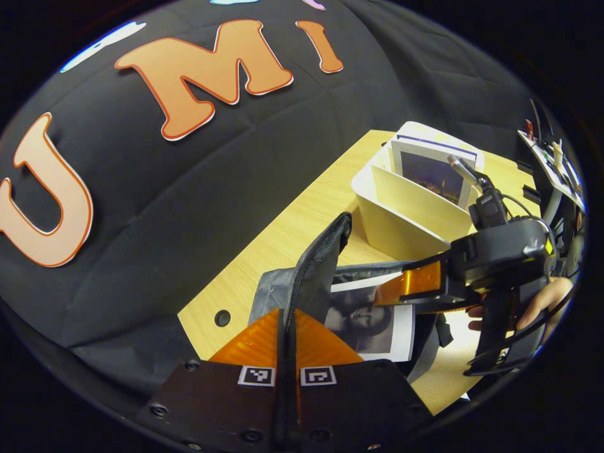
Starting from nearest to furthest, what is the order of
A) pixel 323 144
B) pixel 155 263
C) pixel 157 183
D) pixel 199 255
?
1. pixel 157 183
2. pixel 155 263
3. pixel 199 255
4. pixel 323 144

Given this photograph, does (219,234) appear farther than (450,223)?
Yes

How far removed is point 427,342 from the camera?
0.237 meters

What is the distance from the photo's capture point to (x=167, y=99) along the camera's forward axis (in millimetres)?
238

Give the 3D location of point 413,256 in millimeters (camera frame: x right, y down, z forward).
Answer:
(237, 69, 376)

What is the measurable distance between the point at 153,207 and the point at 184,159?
0.131 metres

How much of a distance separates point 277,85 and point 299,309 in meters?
0.558

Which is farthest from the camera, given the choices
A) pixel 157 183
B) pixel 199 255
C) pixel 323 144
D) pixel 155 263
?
pixel 323 144

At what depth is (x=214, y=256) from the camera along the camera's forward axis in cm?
53.2

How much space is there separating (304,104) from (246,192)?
0.353m

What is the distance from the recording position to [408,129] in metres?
0.476

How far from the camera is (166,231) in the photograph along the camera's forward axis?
1.257 ft

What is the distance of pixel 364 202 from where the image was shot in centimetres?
36.8

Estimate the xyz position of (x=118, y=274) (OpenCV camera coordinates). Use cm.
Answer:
(-43.1, 12.8, 31.5)

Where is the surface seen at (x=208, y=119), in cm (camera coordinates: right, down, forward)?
(-18.7, -25.6, 33.1)

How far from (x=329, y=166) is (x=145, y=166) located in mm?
629

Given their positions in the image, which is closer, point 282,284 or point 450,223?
point 450,223

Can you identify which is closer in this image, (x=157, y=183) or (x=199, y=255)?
(x=157, y=183)

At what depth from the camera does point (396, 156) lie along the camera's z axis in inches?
14.72

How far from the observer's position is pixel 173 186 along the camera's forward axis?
1.149ft

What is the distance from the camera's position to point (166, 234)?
0.387 m

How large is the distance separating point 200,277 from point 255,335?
1.702ft

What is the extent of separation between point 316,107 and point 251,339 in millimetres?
685
